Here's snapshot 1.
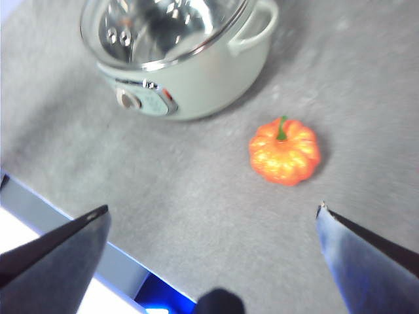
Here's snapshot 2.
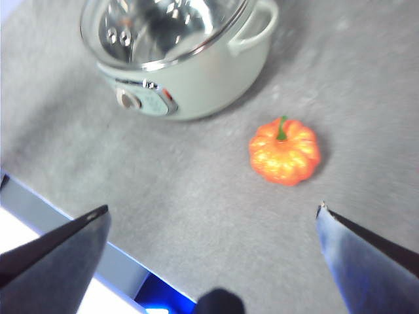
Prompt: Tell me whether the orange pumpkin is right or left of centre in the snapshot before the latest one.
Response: right

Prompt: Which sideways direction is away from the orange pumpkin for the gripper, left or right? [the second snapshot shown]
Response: left

